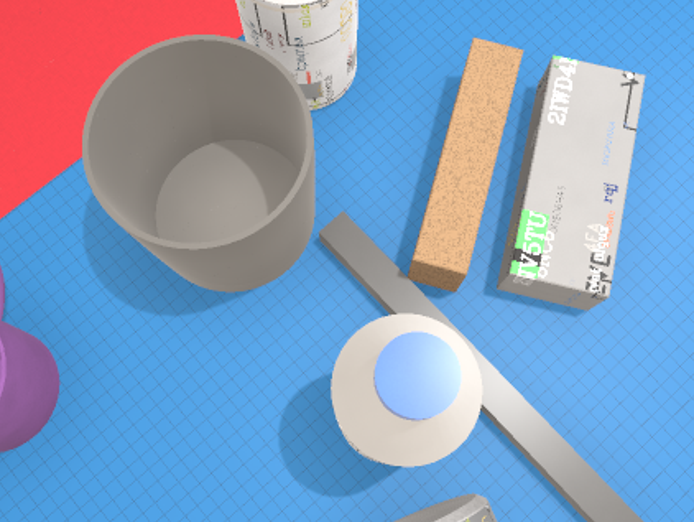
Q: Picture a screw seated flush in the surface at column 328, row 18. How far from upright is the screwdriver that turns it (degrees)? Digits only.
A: 90
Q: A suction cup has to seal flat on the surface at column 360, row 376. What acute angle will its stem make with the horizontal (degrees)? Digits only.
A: 28
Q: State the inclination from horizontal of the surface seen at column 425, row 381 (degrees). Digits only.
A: 0
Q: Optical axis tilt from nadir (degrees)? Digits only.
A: 15
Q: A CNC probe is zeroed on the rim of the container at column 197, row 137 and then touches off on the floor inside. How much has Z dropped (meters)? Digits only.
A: 0.109
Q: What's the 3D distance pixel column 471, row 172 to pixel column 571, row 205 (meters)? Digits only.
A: 0.059
